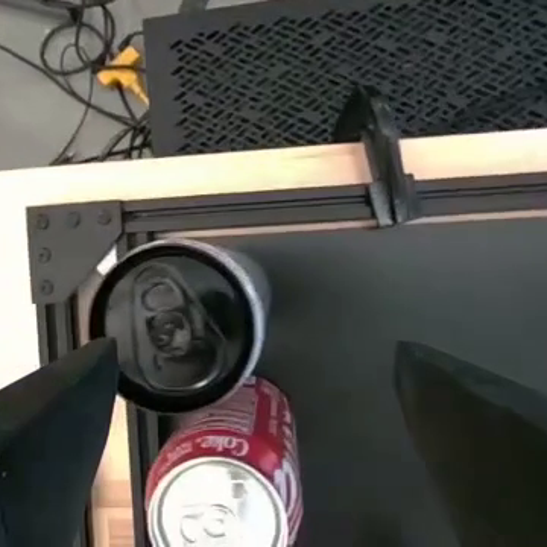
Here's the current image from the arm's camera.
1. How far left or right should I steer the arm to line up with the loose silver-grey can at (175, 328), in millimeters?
21 millimeters to the left
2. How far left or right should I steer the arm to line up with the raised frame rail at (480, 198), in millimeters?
142 millimeters to the right
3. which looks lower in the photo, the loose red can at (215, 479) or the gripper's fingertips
the loose red can at (215, 479)
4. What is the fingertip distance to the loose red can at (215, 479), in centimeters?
roughly 9.5 centimeters
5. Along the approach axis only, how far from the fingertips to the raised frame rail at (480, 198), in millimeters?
roughly 179 millimeters
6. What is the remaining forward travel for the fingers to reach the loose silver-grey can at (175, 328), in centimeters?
roughly 4.0 centimeters
